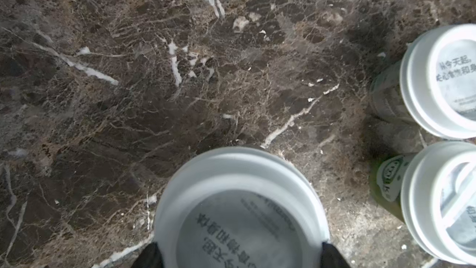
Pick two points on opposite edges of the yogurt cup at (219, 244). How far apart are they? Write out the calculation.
Actual size ≈ 5.8 cm
Opposite edges: (158, 244), (321, 244)
Size in pixels = 321 - 158 = 163 px
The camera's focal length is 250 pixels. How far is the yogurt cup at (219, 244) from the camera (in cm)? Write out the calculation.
Distance from the camera = focal length * actual size / size in pixels = 250 * 5.8 / 163 = 8.9 cm
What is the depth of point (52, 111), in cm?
21.8
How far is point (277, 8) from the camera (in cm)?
23.5
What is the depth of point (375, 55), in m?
0.235
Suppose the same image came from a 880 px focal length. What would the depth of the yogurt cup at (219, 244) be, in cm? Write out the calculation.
Distance from the camera = focal length * actual size / size in pixels = 880 * 5.8 / 163 = 31.3 cm
